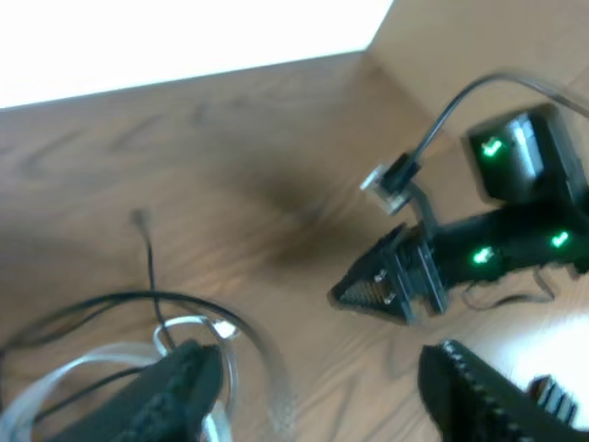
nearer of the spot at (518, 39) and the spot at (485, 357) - the spot at (485, 357)
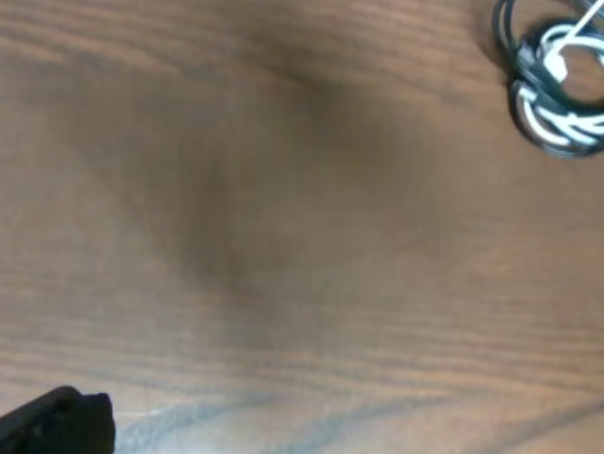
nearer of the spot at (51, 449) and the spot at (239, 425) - the spot at (51, 449)
